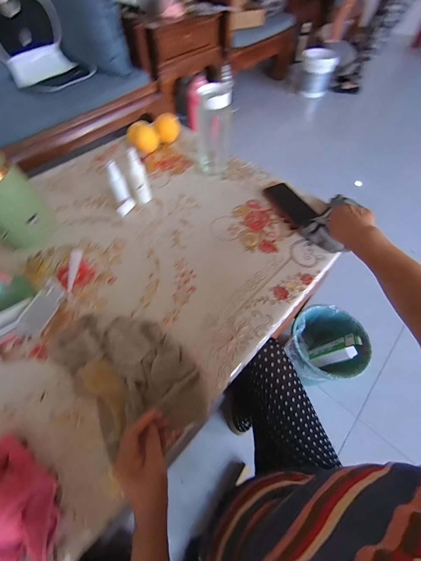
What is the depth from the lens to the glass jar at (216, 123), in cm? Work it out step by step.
Edges: (215, 82), (211, 176)
Real size parallel to the image plane ≈ 26.0 cm
Apparent size = √((215 - 211)² + (176 - 82)²) = 94 px
Focal length ≈ 250 px
Distance from the camera = focal length · real size / apparent size = 250 · 26.0 / 94 = 69.1 cm
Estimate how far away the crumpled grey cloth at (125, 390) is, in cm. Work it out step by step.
Edges: (115, 317), (181, 430)
Real size parallel to the image plane ≈ 23.2 cm
Apparent size = √((181 - 115)² + (430 - 317)²) = 131 px
Distance from the camera = focal length · real size / apparent size = 250 · 23.2 / 131 = 44.3 cm
